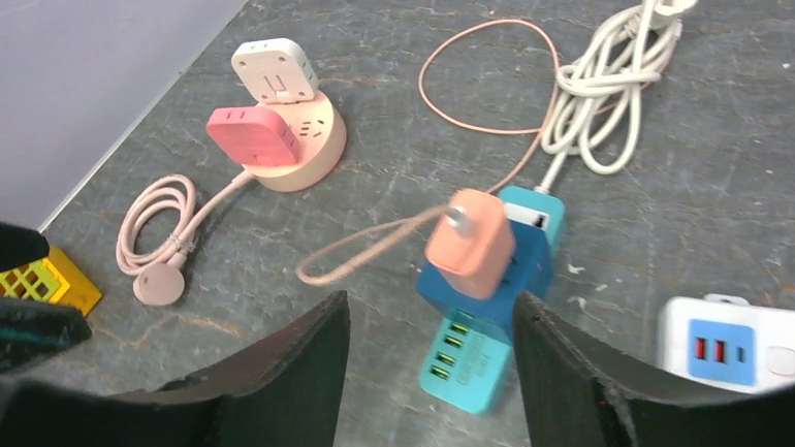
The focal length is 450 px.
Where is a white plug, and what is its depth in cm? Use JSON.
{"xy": [268, 61], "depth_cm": 37.5}
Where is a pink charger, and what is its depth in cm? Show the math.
Pixel: (247, 129)
Opposite edges: (211, 136), (294, 136)
Apparent span = 294 - 211 = 83 px
Actual span ≈ 7.0 cm
Depth = focal length × actual span / apparent span = 450 × 7.0 / 83 = 38.0 cm
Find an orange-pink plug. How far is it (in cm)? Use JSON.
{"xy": [469, 250], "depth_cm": 20.5}
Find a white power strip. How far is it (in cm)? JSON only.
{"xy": [737, 346], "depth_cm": 25.5}
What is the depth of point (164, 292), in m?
0.385
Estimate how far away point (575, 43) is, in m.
0.399
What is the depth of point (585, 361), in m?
0.087
